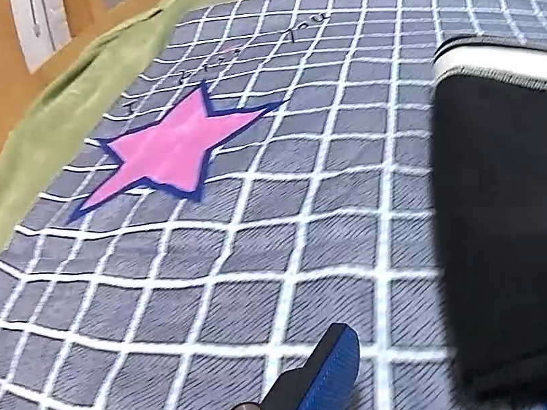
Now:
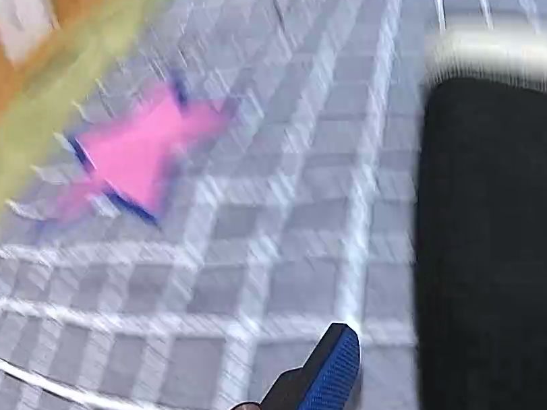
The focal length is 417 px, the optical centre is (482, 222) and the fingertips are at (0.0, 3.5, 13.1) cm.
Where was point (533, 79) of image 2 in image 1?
[522, 76]
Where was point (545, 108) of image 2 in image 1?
[534, 102]
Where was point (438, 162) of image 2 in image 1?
[446, 136]
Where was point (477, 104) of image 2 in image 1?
[476, 97]
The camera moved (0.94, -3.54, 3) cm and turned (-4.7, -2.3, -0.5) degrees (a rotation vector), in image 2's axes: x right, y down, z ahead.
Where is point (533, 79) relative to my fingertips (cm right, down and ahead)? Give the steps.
Match in image 1: (522, 76)
Lens distortion: small
Corrected for the turn = (522, 76) rotated by (4.7, 2.3, 0.5) degrees = (542, 36)
Shift in y = 36 − 79 = -43 px
Pixels from centre = 36 − 222 = -186 px
Depth = (focal length × move down − pixels from centre × move ahead) ÷ shift = (417 × (-3.54) − (-186) × 3) ÷ (-43) = (-1476.18 − (-558)) ÷ (-43) = -918.18 ÷ (-43) = 21.4 cm
Right of the camera ≈ 2.8 cm
Down from the camera ≈ -7.7 cm
Offset = (right, down, depth) − fingertips = (2.8, -7.7, 21.4) − (0.0, 3.5, 13.1) = (2.8, -11.2, 8.3) cm
Would closing now pinch that exact spot? no
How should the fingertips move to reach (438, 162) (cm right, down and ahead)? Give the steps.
Match in image 1: (446, 136)
Lens distortion: small
Corrected for the turn = (446, 136) rotated by (4.7, 2.3, 0.5) degrees = (463, 100)
Shift in y = 100 − 162 = -62 px
Pixels from centre = 100 − 222 = -122 px
Depth = (focal length × move down − pixels from centre × move ahead) ÷ shift = (417 × (-3.54) − (-122) × 3) ÷ (-62) = (-1476.18 − (-366)) ÷ (-62) = -1110.18 ÷ (-62) = 17.9 cm
Right of the camera = (x − centre x) × depth ÷ focal length = (438 − 482) × 17.9 ÷ 417 = -1.9 cm
Down from the camera = (y − centre y) × depth ÷ focal length = (162 − 222) × 17.9 ÷ 417 = -2.6 cm
Offset = (right, down, depth) − fingertips = (-1.9, -2.6, 17.9) − (0.0, 3.5, 13.1) = (-1.9, -6.1, 4.8) cm
Would closing now pinch that exact spot? no
